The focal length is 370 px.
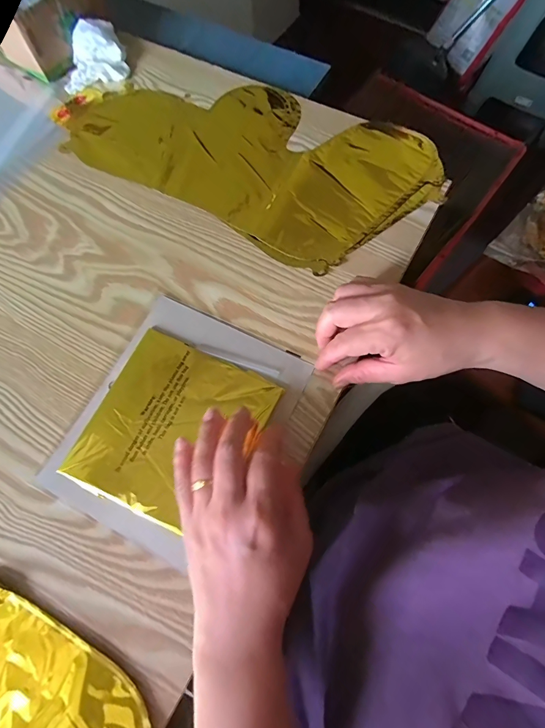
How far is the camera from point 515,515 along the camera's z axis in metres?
0.219

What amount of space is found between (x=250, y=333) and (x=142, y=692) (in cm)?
27.7

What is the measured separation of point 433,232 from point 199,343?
1.945ft

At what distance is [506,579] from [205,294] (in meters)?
0.310

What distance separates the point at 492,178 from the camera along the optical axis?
785mm

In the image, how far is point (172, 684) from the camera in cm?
26.1

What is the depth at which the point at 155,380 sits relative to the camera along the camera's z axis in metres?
0.330

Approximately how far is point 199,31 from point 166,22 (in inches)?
1.90

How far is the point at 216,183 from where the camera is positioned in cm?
41.6

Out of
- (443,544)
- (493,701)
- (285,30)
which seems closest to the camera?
(493,701)

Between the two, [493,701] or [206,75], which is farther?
[206,75]

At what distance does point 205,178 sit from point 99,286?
0.557ft

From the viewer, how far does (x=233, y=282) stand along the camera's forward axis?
0.369 m

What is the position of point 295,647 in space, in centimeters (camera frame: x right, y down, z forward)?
(2.3, 27.4, 36.5)

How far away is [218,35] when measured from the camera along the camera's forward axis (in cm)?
52.6

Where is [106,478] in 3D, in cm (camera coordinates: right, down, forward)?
(-13.4, 9.2, 30.2)

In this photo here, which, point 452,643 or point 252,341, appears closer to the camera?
point 452,643

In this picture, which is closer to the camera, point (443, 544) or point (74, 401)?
point (443, 544)

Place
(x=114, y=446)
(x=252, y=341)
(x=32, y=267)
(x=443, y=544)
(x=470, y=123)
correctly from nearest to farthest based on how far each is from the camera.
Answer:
(x=443, y=544) → (x=114, y=446) → (x=252, y=341) → (x=32, y=267) → (x=470, y=123)

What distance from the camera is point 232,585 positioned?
22.1 cm

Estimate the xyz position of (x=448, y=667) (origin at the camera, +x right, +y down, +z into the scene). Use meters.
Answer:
(0.089, 0.154, 0.192)

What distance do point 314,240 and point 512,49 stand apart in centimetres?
160.9

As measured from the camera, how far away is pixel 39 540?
29.7 cm
